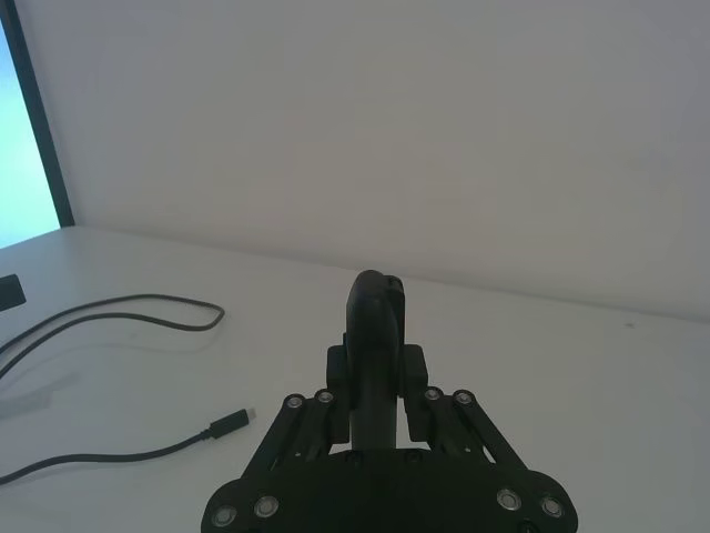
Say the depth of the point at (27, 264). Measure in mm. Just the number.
625

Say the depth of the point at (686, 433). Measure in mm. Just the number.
372

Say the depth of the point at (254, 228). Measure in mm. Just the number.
694

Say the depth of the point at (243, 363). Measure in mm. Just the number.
447

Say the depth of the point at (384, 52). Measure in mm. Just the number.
534

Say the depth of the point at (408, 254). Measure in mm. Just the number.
630

